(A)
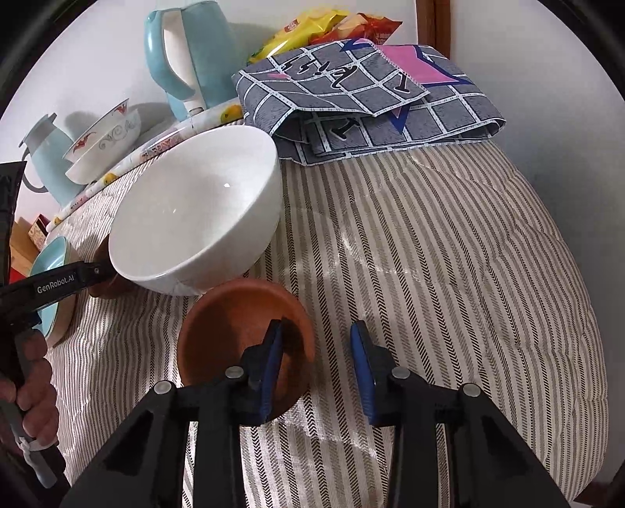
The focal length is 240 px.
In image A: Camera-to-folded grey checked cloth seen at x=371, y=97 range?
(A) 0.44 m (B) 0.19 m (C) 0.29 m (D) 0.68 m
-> B
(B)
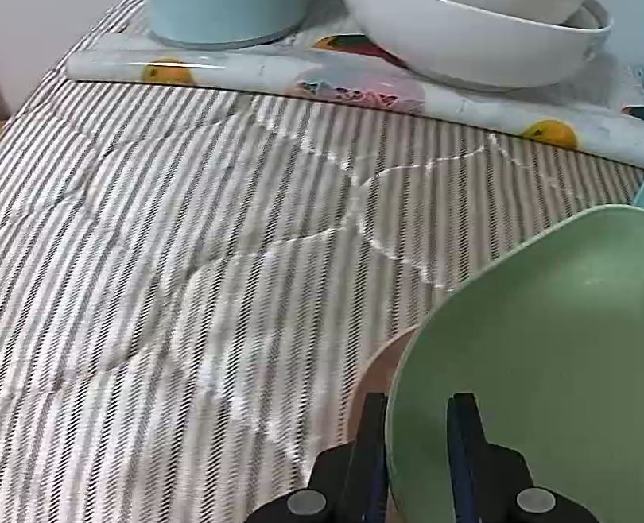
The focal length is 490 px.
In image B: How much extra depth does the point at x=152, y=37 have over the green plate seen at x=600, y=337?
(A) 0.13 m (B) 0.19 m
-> B
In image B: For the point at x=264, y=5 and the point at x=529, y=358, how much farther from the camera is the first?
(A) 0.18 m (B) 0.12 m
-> A
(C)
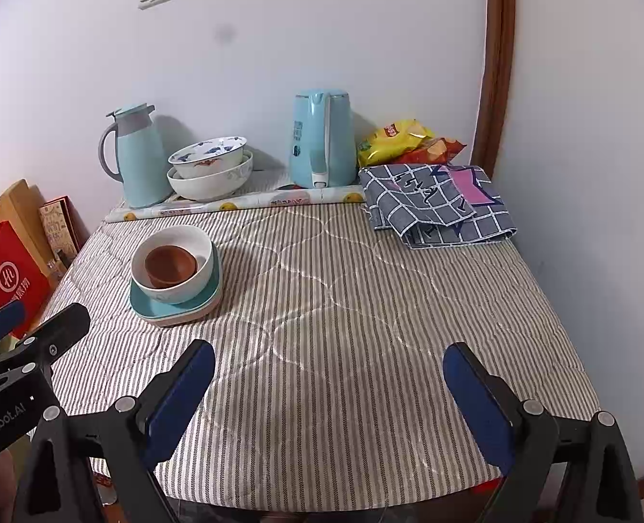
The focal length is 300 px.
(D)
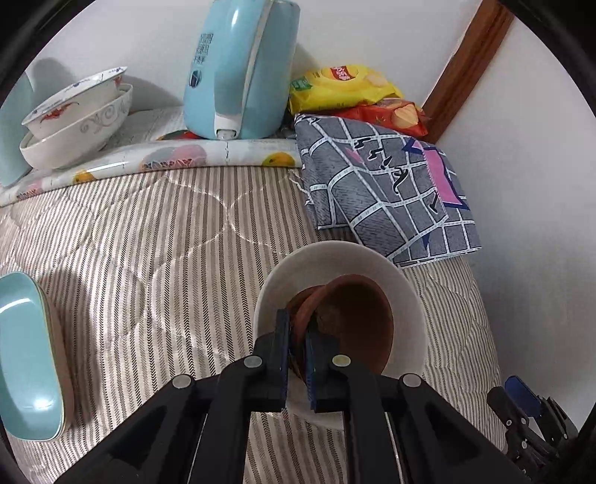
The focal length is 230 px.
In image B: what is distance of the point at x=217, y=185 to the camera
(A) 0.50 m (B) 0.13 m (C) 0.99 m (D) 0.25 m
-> D
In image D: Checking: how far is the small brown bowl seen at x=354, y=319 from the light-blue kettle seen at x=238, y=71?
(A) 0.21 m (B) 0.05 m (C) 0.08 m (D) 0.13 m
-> A
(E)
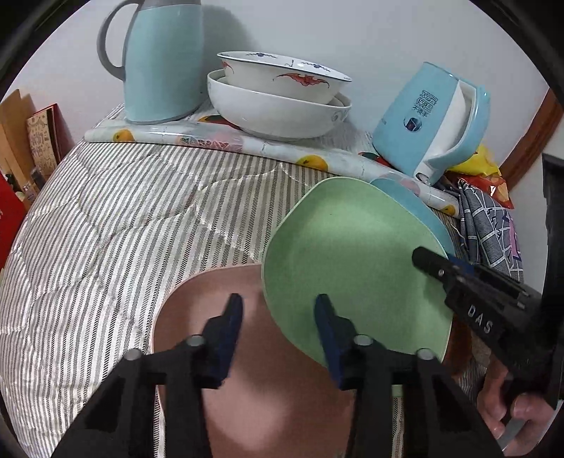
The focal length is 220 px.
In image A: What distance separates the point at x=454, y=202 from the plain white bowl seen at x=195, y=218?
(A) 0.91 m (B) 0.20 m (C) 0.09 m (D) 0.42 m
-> B
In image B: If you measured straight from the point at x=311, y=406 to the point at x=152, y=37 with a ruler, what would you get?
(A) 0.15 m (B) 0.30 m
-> B
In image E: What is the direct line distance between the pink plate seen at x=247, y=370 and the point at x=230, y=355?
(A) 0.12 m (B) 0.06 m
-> B
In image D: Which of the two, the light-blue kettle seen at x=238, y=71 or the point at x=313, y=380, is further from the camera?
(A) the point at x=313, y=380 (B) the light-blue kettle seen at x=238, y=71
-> B
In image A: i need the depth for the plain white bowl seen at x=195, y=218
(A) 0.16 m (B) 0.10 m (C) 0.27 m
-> A
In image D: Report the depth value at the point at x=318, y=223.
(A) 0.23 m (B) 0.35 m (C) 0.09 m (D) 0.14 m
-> A
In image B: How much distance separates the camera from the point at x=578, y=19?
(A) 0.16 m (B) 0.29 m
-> B
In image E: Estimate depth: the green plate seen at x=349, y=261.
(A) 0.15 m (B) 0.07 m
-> A
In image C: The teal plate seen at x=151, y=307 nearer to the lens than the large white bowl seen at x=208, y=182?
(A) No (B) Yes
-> B
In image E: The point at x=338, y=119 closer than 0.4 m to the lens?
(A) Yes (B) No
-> A
